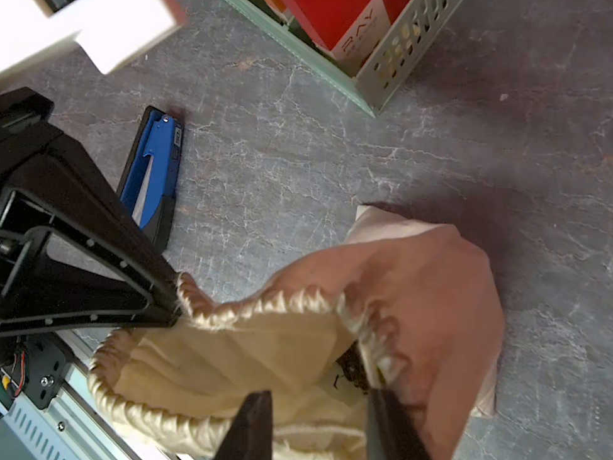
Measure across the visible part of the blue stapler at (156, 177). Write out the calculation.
Physical size ≈ 5.8 cm
Edges: (123, 173), (176, 181)
Size in the image = √((176 − 123)² + (181 − 173)²) = 54 px
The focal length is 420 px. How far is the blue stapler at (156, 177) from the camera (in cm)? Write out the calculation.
Distance from the camera = focal length × physical size / size in the image = 420 × 5.8 / 54 = 45.1 cm
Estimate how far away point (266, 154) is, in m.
0.454
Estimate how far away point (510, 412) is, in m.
0.344
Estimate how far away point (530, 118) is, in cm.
37.0
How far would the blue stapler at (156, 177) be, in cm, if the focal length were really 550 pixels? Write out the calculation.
Distance from the camera = focal length × physical size / size in the image = 550 × 5.8 / 54 = 59.1 cm
